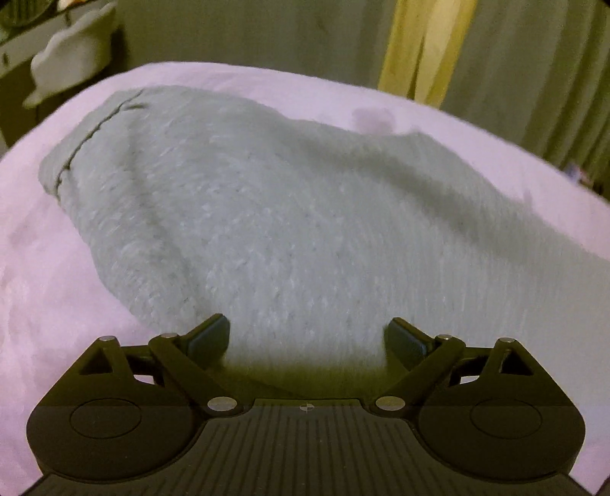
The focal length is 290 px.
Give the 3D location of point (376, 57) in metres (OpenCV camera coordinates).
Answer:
(0.257, -0.748, 0.864)

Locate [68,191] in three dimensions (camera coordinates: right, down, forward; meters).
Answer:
(-0.174, -0.048, 0.152)

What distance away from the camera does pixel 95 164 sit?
0.555ft

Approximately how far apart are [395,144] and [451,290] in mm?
121

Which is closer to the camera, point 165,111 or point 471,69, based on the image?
point 165,111

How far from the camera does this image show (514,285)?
0.179 metres

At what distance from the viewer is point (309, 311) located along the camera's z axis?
0.544 feet

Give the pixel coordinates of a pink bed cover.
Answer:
[45, 289]

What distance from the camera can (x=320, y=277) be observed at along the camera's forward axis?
17.7cm

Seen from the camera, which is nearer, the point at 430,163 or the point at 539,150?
the point at 430,163

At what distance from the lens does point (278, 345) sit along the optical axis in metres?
0.156

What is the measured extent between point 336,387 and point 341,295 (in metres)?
0.055

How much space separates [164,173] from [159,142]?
42 millimetres

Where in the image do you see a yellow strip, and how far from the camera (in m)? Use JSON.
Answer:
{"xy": [419, 45], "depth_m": 0.784}

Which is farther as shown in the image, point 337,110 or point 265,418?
point 337,110

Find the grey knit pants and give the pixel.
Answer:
(289, 228)

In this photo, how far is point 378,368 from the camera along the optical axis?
0.154 metres

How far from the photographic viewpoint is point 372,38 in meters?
0.808

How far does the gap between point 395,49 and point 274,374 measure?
112.3cm

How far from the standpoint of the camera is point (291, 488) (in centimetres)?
3.8
